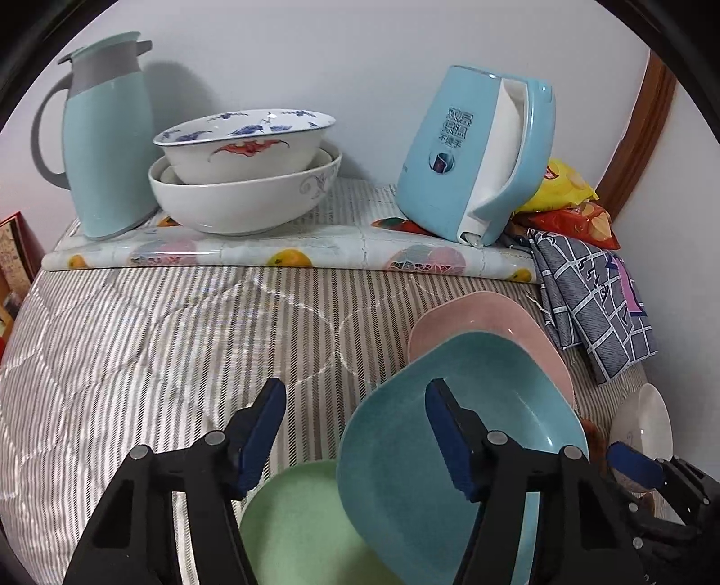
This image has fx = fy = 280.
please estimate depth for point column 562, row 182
The estimated depth of point column 562, row 182 from the camera is 291 millimetres.
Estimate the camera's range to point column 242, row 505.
Relative to the camera, point column 242, row 505 sits at a depth of 126 millimetres.
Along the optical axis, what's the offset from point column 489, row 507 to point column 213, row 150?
Seen from the camera, point column 213, row 150 lies further off than point column 489, row 507 by about 109 millimetres.
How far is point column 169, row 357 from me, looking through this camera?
In camera coordinates, point column 169, row 357 has a depth of 170 millimetres.
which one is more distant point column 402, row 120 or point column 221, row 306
From the camera's viewpoint, the farther of point column 402, row 120 and point column 221, row 306 is point column 402, row 120.
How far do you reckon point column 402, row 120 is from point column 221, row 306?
Going straight from point column 402, row 120 to point column 221, row 306 covers 326 millimetres.
